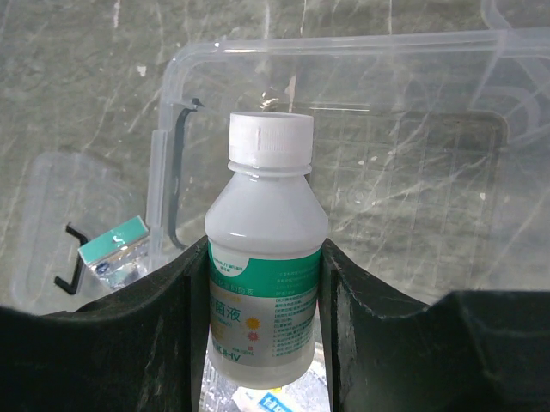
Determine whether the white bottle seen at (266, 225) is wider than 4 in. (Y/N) N
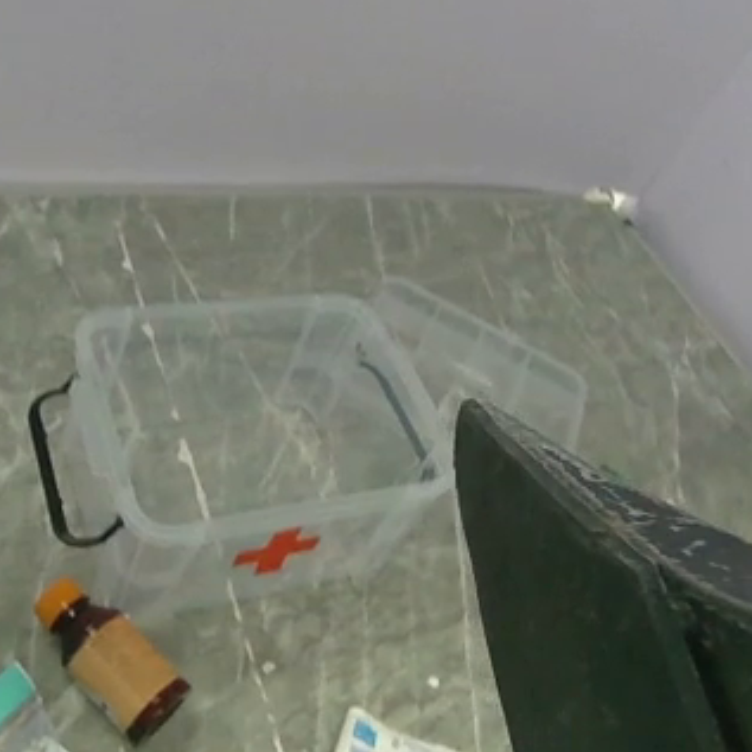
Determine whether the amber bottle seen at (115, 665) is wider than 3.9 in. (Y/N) N
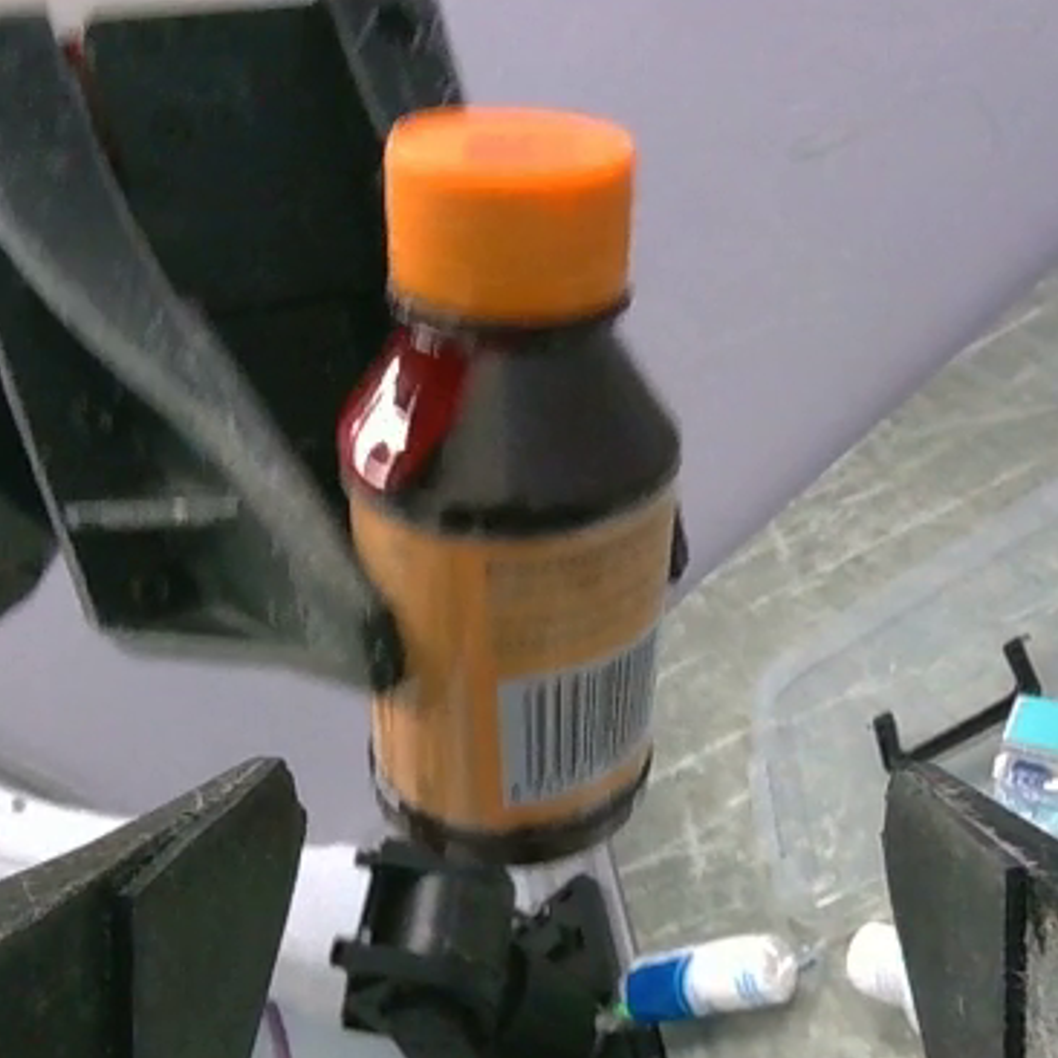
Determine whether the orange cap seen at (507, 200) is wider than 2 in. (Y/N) N
